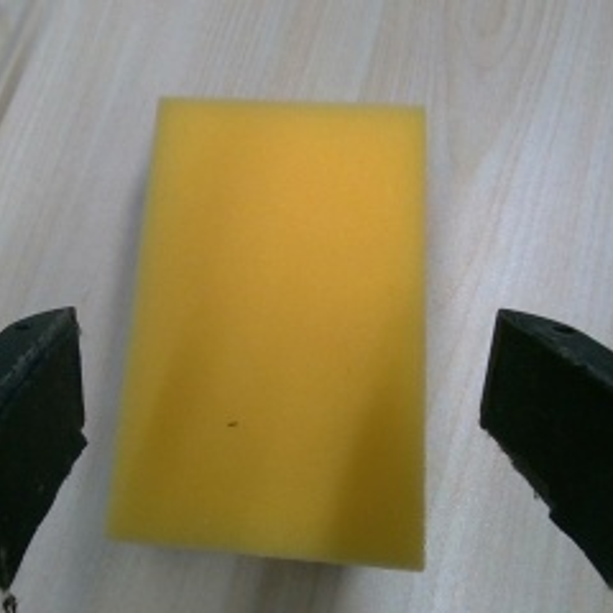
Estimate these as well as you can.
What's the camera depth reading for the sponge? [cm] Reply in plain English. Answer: Approximately 13.0 cm.
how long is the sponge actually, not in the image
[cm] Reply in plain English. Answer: That's around 11.0 cm.
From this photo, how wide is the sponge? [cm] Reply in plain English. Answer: About 6.9 cm across.
